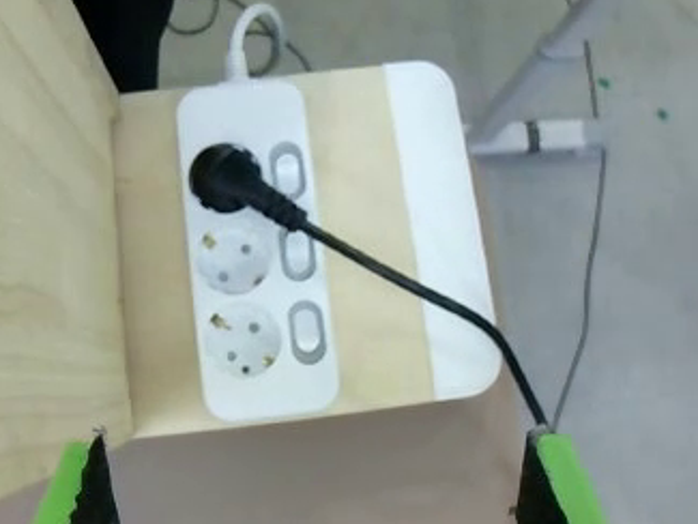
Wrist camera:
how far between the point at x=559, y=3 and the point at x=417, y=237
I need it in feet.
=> 4.2
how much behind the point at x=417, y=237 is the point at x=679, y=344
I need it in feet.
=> 3.3
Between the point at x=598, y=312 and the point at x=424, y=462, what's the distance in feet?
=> 3.5
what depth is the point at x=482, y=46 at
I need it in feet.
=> 4.9
